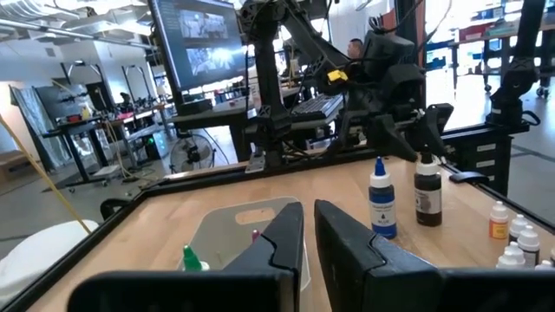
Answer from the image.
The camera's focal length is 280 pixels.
### Would a hand coming straight in from the right edge of the frame pass the white cap at pixel 529,241's horizontal position before reaching the dark bottle at pixel 427,176's?
yes

### Sideways bump of the white cap at pixel 529,241 with the gripper: leading edge is left or right, camera view?
right

### To move the dark bottle at pixel 427,176 farther from the frame's centre, would a left or right pan of the camera help?
left

### Sorting by position in the frame with the highest in the image listed first, which of the white cap at pixel 529,241 or the dark bottle at pixel 427,176 comes first?
the dark bottle

